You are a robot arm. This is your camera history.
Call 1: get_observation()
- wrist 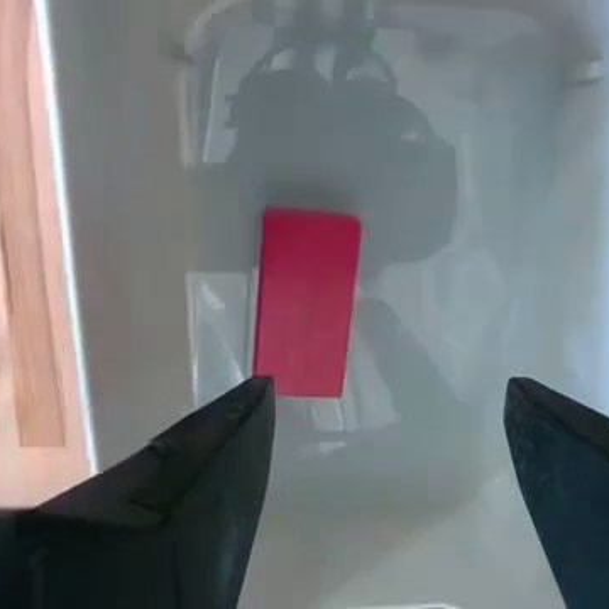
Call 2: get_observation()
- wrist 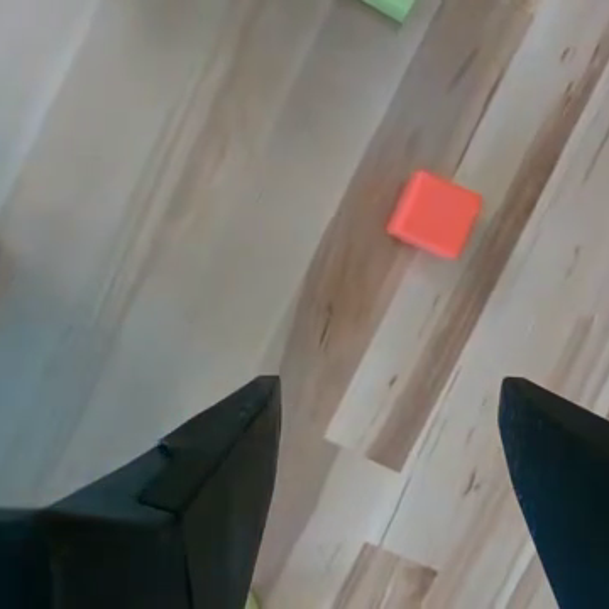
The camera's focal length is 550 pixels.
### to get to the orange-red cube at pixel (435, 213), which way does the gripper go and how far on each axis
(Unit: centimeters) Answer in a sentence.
To bring the fingertips to the orange-red cube at pixel (435, 213), the gripper must move 2.7 cm right, 1.3 cm up and 14.4 cm forward.

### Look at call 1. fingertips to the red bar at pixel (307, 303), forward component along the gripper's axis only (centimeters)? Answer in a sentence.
Moving straight along its axis, the tool tip reaches the level of the red bar at pixel (307, 303) after 6.9 cm.

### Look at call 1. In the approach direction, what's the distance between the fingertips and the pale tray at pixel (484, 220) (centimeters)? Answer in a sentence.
The forward offset of the pale tray at pixel (484, 220) from the gripper's fingertips along the approach axis is 9.4 cm.

